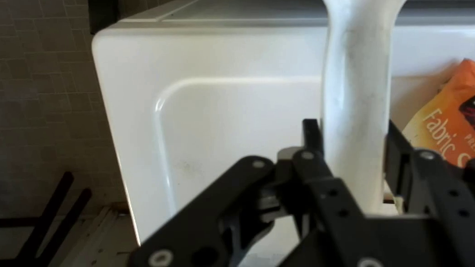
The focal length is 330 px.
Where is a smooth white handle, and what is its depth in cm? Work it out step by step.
Position in the image: (362, 8)
Endpoints: (322, 93), (389, 100)
Span in pixels = sqrt((389 - 322)^2 + (100 - 93)^2) = 67 px
True span ≈ 3.2 cm
Depth = focal length * true span / span in pixels = 330 * 3.2 / 67 = 15.8 cm
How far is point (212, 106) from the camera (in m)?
0.263
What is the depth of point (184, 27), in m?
0.245
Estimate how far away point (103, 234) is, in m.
1.353
